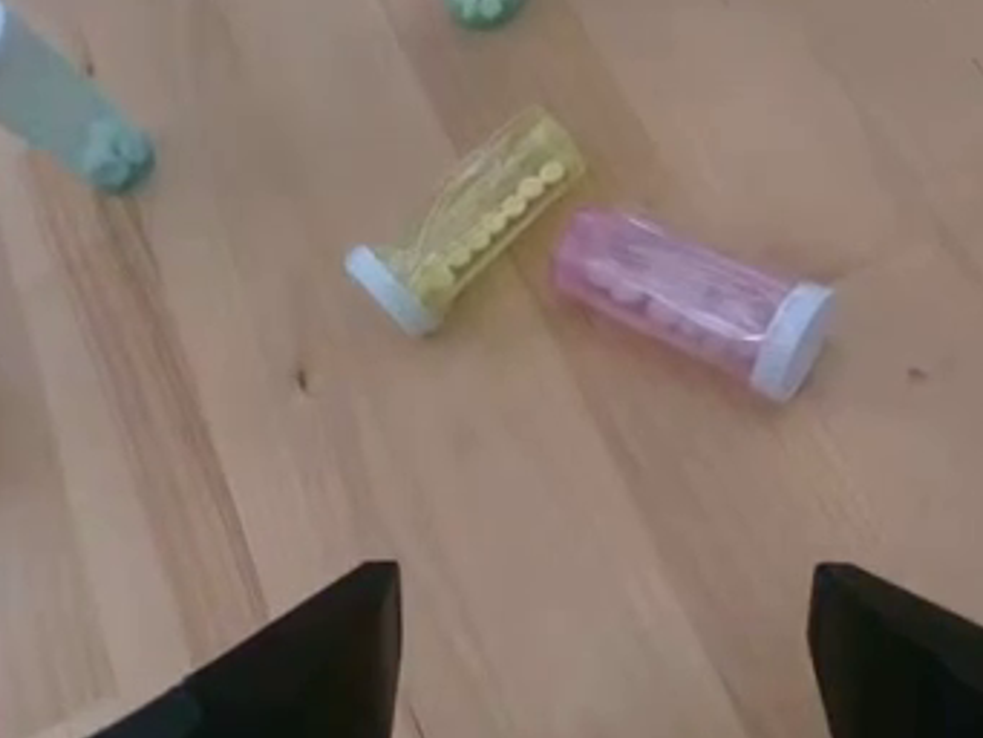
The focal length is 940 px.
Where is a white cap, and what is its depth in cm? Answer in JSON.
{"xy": [802, 321], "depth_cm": 19.7}
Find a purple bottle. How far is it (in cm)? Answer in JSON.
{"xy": [745, 318], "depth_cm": 20.4}
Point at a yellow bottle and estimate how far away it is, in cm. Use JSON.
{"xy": [514, 177], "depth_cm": 24.4}
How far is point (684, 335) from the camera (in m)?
0.214
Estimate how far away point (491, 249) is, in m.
0.242
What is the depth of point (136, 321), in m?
0.272
